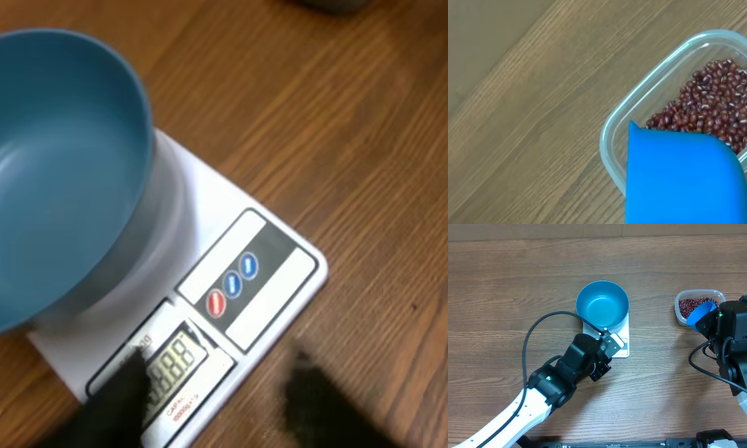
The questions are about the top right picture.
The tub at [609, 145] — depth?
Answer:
30.0 cm
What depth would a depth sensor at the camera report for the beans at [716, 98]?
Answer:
29.2 cm
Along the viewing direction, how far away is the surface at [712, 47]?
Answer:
29.0 cm
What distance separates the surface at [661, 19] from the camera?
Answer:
41.0 cm
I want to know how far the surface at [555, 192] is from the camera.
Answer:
40.1 cm
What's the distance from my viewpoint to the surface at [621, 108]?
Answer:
30.4 cm
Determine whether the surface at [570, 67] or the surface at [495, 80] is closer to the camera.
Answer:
the surface at [570, 67]
